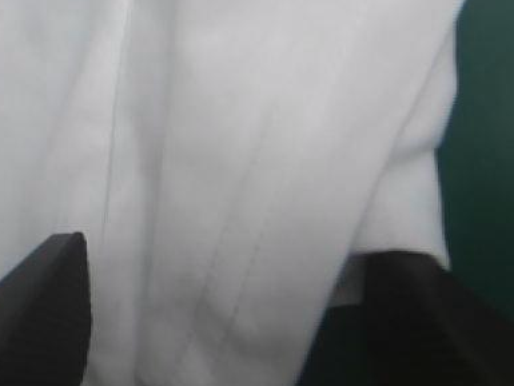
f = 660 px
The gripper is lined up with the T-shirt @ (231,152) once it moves 0 cm right and 3 cm up.
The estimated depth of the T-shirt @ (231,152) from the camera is 11 cm.
